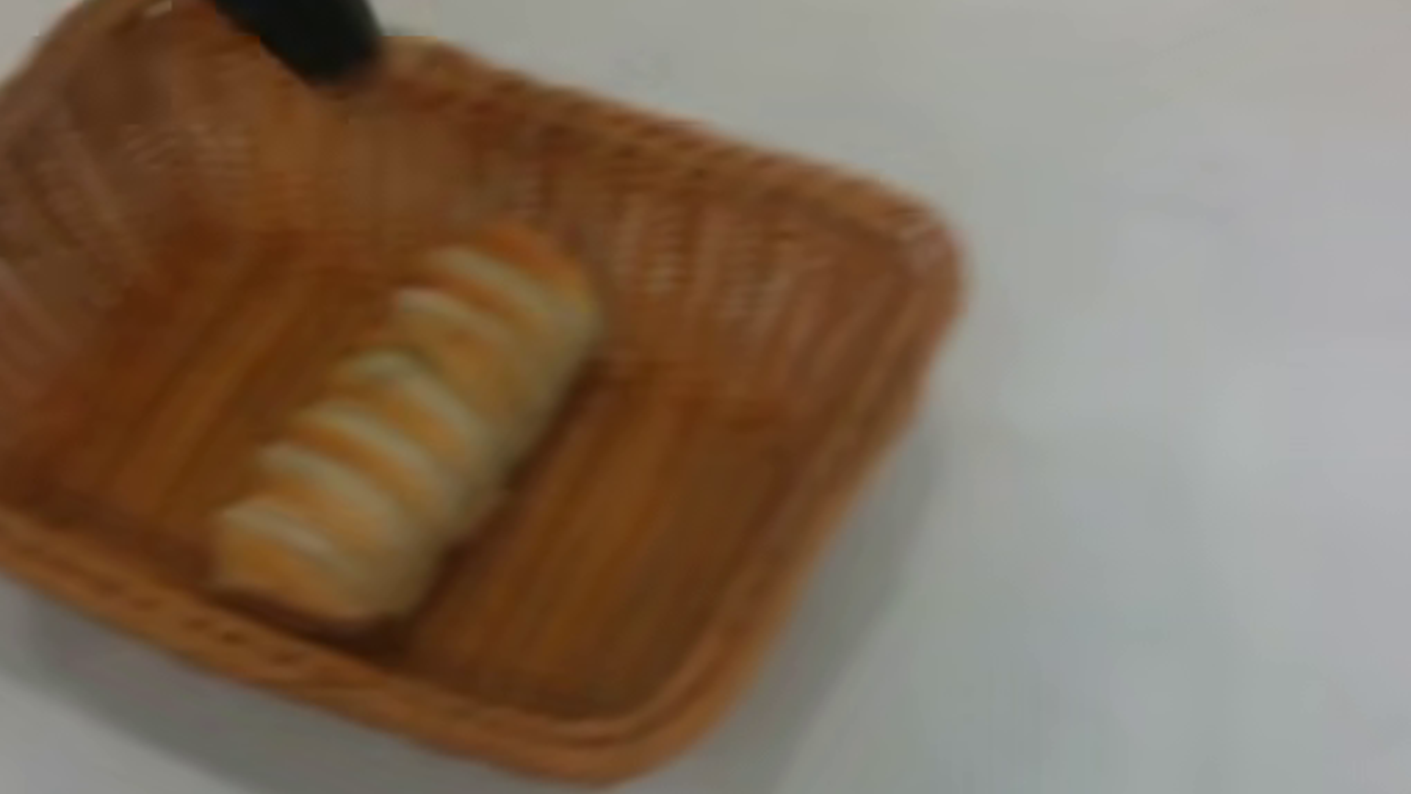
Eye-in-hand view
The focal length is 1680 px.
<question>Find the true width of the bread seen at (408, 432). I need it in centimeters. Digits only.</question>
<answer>6.0</answer>
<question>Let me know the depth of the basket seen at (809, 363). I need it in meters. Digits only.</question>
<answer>0.502</answer>
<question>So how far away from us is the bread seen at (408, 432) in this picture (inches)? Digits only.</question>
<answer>18.5</answer>
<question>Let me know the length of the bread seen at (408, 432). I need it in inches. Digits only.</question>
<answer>5.3</answer>
